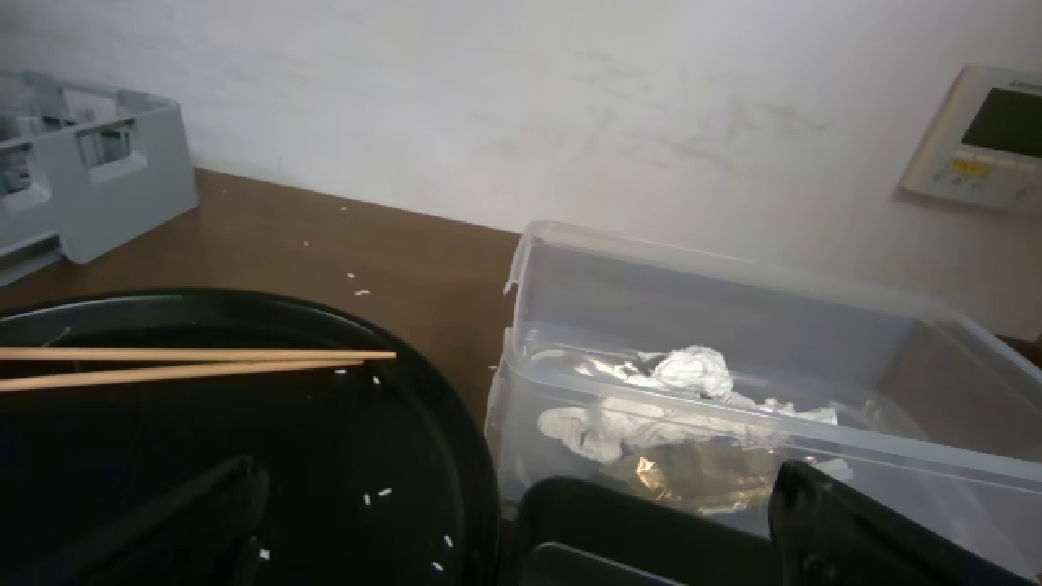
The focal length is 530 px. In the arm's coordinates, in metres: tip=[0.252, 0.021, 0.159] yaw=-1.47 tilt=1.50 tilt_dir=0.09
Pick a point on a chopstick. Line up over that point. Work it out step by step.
Chopstick: pixel (160, 373)
Spot straight below the gripper: below the image
Error right in the image ~ -0.202 m
Error up in the image ~ 0.197 m
Image right, in the arm's axes = (cos(yaw), sin(yaw)) = (cos(-1.47), sin(-1.47)) = (0.101, -0.995)
Image up, in the arm's axes = (-sin(yaw), cos(yaw)) = (0.995, 0.101)
Move = error right * image right + error up * image up = -0.202 * (0.101, -0.995) + 0.197 * (0.995, 0.101) = (0.176, 0.221) m
New position = tip + move = (0.252, 0.021) + (0.176, 0.221) = (0.428, 0.242) m
Length of the move = sqrt(0.176**2 + 0.221**2) = 0.283 m
Lined up to begin with (within 0.02 m)? 0.283 >= 0.02, so no
